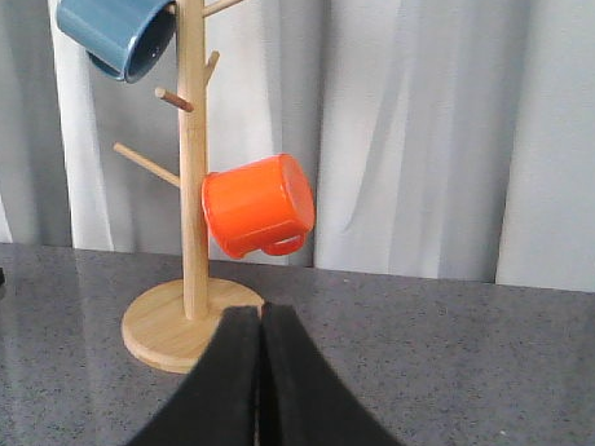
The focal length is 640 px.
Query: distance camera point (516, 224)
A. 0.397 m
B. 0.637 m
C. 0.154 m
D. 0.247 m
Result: B.
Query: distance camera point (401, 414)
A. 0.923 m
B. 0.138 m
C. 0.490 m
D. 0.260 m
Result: C.
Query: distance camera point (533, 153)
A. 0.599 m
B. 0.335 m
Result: A.
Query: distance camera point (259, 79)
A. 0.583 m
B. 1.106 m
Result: A.
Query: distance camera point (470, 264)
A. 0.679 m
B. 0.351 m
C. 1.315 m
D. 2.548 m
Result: A.
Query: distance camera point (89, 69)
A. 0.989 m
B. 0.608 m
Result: B.
